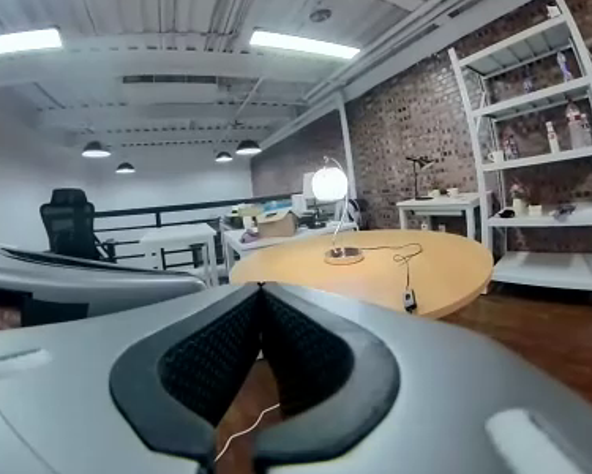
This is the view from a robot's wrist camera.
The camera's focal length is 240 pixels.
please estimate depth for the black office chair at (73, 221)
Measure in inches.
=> Around 63.0 in.
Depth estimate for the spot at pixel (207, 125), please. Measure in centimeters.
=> Around 468.9 cm.
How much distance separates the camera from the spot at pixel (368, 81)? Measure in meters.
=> Around 2.969 m.
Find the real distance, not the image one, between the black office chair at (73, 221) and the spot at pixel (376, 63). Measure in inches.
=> Around 162.0 in.
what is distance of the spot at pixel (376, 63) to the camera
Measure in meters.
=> Around 2.744 m.
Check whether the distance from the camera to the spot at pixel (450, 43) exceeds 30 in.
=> Yep.
